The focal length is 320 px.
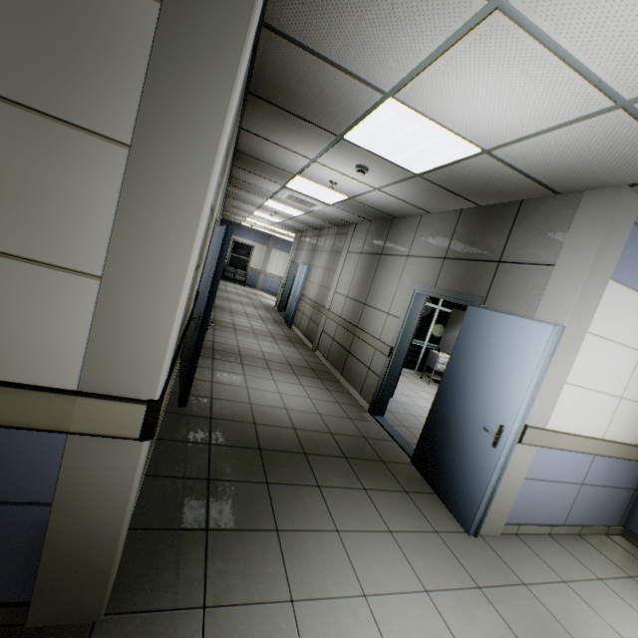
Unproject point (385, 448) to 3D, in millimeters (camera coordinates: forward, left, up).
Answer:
(4145, -861, -1677)

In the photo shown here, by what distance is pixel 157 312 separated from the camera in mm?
1295

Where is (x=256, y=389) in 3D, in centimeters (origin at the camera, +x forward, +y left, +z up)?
(472, 92, -104)

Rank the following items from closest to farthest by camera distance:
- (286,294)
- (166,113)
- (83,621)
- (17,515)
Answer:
(166,113)
(17,515)
(83,621)
(286,294)

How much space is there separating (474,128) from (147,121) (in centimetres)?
236

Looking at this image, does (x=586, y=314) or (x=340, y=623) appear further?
(x=586, y=314)

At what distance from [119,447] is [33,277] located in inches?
29.6

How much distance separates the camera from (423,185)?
393 cm

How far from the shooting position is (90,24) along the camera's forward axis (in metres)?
1.07

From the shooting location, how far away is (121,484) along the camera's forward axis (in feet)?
4.61

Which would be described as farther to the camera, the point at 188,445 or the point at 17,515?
the point at 188,445

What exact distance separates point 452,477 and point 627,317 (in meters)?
2.26

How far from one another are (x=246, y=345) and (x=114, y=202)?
5753 millimetres

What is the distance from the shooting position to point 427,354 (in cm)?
927

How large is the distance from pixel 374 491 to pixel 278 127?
3988 mm

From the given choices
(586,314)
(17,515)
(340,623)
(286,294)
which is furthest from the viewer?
(286,294)

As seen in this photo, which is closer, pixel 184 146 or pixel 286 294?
pixel 184 146

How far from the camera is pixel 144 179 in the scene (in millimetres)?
1183

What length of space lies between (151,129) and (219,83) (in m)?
0.31

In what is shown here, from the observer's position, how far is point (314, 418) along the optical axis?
4.37 m

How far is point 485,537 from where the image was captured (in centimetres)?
299

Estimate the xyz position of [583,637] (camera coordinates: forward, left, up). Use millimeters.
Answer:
(2252, -1868, -2248)

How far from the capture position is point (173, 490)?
2.41 meters
